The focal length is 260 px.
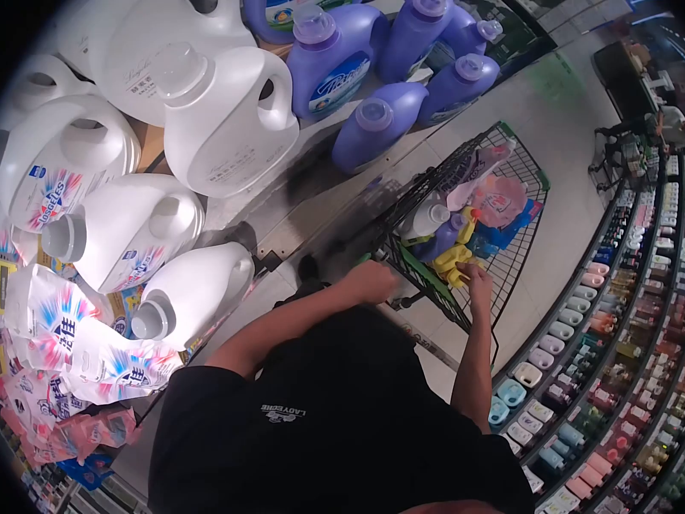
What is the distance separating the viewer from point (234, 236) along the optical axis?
595 millimetres

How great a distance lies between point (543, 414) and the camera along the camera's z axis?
3.629 feet

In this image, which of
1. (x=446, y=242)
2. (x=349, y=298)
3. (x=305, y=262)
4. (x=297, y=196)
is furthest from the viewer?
(x=305, y=262)

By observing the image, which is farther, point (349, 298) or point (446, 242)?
point (446, 242)

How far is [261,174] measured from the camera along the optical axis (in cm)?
47.8

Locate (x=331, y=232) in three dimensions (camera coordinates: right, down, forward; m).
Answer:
(-0.064, -0.137, 1.469)

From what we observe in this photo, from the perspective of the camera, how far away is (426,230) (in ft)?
2.641

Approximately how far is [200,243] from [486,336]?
0.644 meters

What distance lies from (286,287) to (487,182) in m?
1.134

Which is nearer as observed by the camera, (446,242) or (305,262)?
(446,242)

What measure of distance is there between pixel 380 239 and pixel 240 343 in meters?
1.093

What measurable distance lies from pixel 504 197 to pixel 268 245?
0.892 meters

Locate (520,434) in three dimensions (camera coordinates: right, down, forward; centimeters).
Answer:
(115.0, 115.9, 112.4)

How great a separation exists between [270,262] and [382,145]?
37.1cm

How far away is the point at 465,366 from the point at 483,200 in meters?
0.690

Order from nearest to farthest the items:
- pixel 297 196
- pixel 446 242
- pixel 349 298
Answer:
pixel 349 298, pixel 297 196, pixel 446 242

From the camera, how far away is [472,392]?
0.433m

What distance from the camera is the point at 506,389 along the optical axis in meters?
1.455

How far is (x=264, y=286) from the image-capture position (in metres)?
1.384

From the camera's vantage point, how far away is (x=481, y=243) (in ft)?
3.081

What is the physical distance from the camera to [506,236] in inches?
34.21

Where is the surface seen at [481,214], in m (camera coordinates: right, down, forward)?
(0.512, -0.163, 0.869)

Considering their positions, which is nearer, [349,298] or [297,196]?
[349,298]
